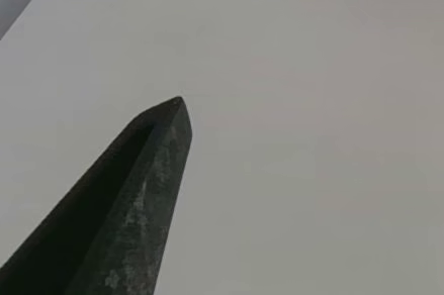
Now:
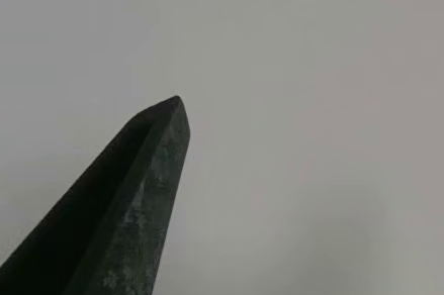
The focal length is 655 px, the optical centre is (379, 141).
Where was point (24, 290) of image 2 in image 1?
on the gripper
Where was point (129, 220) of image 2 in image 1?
on the gripper
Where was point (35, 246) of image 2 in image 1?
on the gripper
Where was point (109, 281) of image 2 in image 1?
on the gripper
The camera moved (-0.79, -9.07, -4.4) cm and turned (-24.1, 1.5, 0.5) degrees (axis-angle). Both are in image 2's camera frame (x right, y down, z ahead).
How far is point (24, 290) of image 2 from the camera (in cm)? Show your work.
Same point in image 1: it moves with the camera, so can't triangulate
Depth ≈ 7.8 cm
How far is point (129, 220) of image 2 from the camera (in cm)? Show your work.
Same point in image 1: it moves with the camera, so can't triangulate
Depth ≈ 9.3 cm
